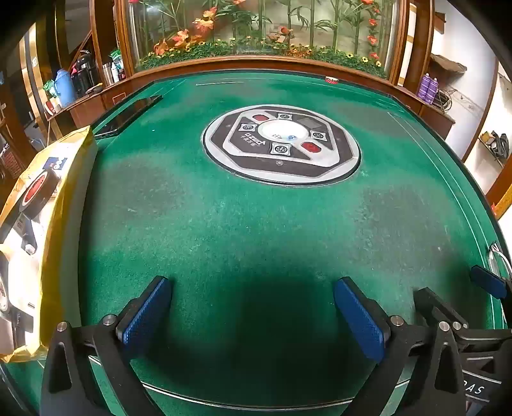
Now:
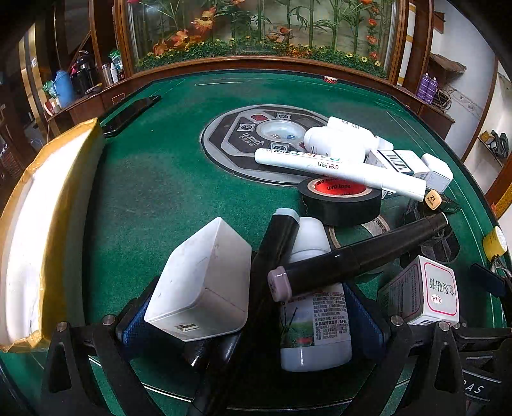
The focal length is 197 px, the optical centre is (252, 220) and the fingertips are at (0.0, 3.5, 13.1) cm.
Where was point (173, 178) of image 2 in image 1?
[175, 177]
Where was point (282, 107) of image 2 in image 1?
[283, 107]
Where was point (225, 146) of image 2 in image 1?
[227, 146]
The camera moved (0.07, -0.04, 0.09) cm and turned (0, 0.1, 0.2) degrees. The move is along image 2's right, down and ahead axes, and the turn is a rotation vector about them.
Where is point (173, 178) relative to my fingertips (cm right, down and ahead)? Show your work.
In image 1: (175, 177)
Lens distortion: small
Corrected for the turn = (175, 177) rotated by (0, -0.1, -0.2) degrees = (174, 177)
Parallax in x = 174 − 173 = 1 px, too small to triangulate
Depth by eye ≈ 17.0 cm
Right of the camera ≈ -7.4 cm
Down from the camera ≈ -4.0 cm
Offset = (right, down, depth) − fingertips = (-7.4, -4.0, 17.0) − (0.0, 3.5, 13.1) = (-7.4, -7.5, 3.9) cm
Between the fingers? no
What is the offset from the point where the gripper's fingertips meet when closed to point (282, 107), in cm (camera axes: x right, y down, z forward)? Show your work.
In image 1: (283, 107)
Lens distortion: too large to triangulate
Depth by eye ≈ 27.0 cm
Right of the camera ≈ 4.7 cm
Down from the camera ≈ -17.8 cm
Offset = (right, down, depth) − fingertips = (4.7, -17.8, 27.0) − (0.0, 3.5, 13.1) = (4.7, -21.3, 13.9) cm
Between the fingers? no
